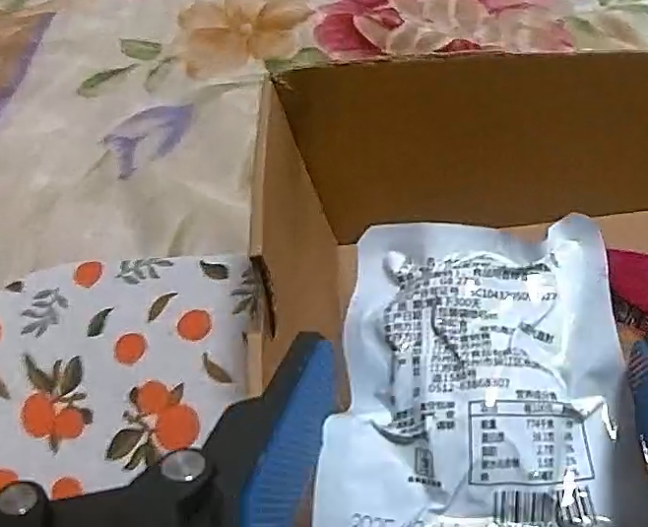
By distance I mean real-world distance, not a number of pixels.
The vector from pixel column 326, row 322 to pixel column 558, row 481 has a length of 7.6 inches.
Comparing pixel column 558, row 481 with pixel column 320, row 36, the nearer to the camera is pixel column 558, row 481.
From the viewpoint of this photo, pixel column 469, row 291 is 4.7 inches away.
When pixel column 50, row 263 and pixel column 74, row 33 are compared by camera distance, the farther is pixel column 74, row 33.
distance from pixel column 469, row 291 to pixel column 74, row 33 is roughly 23.6 inches
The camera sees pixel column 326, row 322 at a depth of 11.3 inches.
